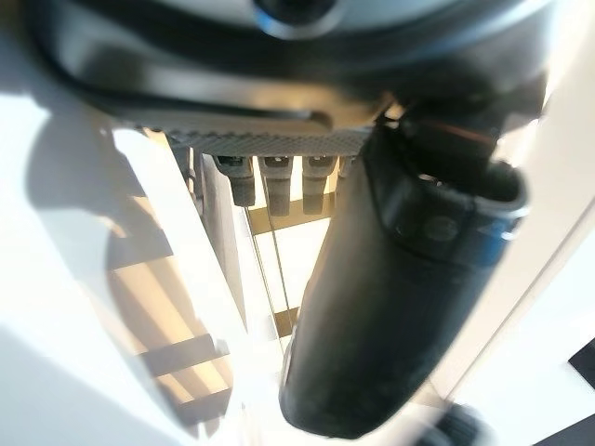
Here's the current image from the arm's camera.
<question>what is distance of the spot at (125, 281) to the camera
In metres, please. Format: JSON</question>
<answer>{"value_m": 0.110}</answer>
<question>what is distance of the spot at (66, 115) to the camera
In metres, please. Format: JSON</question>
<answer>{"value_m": 0.066}</answer>
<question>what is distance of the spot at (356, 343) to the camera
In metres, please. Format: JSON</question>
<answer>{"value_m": 0.063}</answer>
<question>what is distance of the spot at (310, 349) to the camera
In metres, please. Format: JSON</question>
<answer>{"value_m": 0.070}</answer>
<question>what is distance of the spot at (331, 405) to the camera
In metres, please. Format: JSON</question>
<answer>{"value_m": 0.074}</answer>
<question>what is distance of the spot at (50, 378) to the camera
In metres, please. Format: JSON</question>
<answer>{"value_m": 0.082}</answer>
